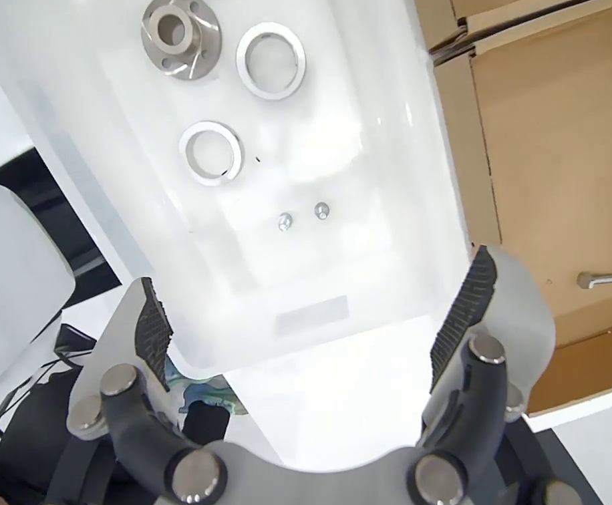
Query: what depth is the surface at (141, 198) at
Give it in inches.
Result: 11.2
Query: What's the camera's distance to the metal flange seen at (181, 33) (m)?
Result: 0.217
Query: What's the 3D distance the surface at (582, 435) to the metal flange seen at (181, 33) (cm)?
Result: 213.6
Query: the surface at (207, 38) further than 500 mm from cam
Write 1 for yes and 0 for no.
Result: 0
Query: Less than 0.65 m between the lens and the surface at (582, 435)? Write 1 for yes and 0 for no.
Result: 0
